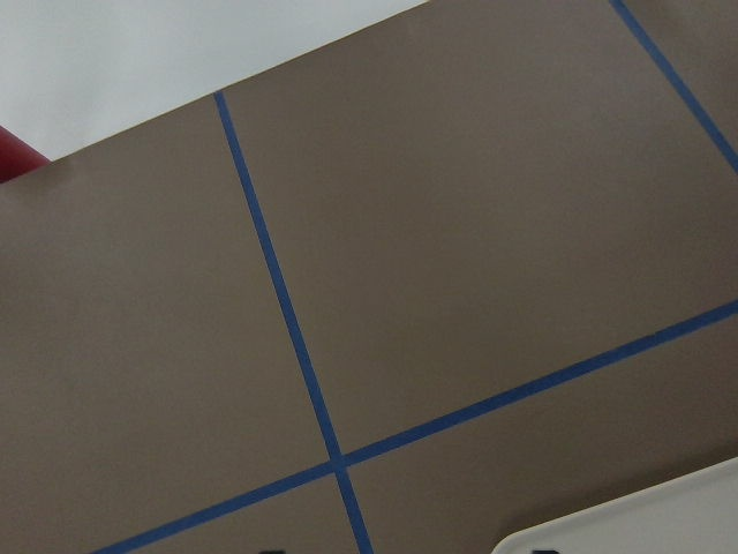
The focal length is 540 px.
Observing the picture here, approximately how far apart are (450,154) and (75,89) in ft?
1.97

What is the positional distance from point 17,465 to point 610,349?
1.740ft

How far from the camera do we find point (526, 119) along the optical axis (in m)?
0.52

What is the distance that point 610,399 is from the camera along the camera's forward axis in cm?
41.8

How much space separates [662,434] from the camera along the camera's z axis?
15.84 inches

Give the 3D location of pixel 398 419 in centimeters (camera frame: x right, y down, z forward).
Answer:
(2.4, 11.5, 44.1)

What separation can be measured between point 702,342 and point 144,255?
50.9 cm

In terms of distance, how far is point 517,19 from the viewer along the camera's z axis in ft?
1.84

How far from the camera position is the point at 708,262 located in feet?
1.44

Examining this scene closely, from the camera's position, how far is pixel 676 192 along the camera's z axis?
0.47 meters

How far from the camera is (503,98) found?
0.53 m

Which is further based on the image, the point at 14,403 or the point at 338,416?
the point at 14,403

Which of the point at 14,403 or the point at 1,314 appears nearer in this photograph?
the point at 14,403

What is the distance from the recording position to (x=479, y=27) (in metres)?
0.57

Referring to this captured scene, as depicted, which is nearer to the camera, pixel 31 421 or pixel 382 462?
pixel 382 462

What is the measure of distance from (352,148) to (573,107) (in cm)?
21.7

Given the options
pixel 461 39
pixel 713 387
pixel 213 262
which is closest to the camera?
pixel 713 387

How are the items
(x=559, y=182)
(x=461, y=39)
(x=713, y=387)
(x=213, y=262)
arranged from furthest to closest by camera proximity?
(x=461, y=39), (x=213, y=262), (x=559, y=182), (x=713, y=387)

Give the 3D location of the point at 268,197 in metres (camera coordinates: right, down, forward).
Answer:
(-0.102, -0.083, 0.539)

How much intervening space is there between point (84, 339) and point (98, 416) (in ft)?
0.26

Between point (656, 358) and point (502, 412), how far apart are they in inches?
5.04

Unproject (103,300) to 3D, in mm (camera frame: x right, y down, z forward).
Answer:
(-264, 20, 532)

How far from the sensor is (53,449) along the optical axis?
486mm
